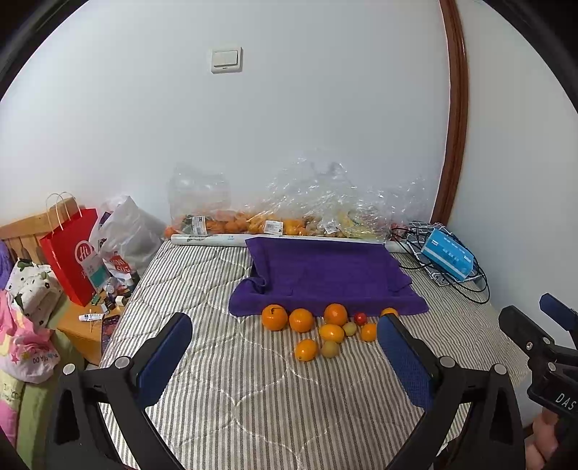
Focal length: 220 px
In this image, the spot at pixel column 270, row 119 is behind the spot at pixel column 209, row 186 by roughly 8.9cm.
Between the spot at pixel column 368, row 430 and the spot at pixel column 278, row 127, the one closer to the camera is the spot at pixel column 368, row 430.
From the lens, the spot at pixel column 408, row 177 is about 67.0cm away.
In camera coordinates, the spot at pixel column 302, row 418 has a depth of 23.1cm.
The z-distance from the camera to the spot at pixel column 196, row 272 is 48.0cm.
